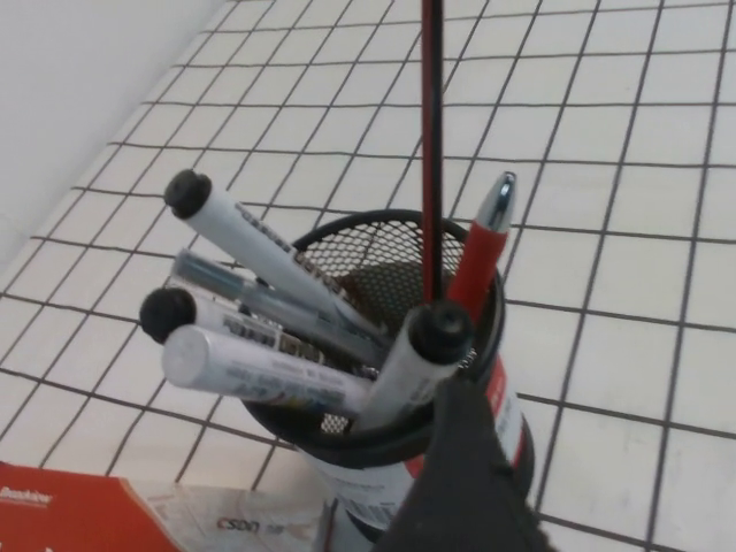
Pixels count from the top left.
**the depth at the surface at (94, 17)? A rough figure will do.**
0.60 m

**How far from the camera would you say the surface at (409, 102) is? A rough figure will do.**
0.50 m

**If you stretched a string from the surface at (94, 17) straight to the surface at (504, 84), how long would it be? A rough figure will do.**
0.36 m

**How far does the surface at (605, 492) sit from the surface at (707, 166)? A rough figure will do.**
0.19 m

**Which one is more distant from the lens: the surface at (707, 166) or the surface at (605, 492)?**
the surface at (707, 166)

